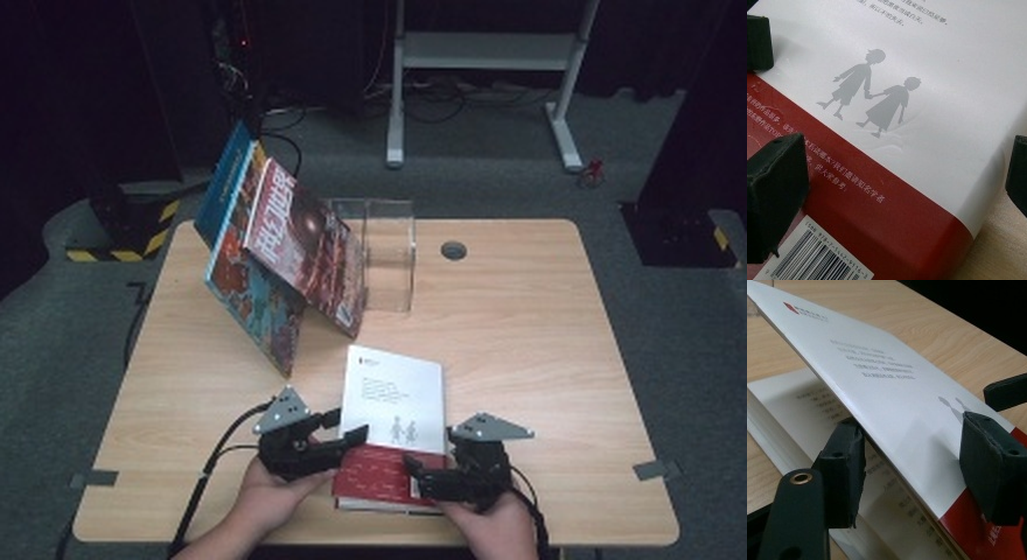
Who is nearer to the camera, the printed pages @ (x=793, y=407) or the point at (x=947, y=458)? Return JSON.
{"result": "point at (x=947, y=458)"}

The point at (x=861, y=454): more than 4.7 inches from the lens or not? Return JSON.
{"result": false}

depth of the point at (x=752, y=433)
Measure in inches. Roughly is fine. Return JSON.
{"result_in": 6}

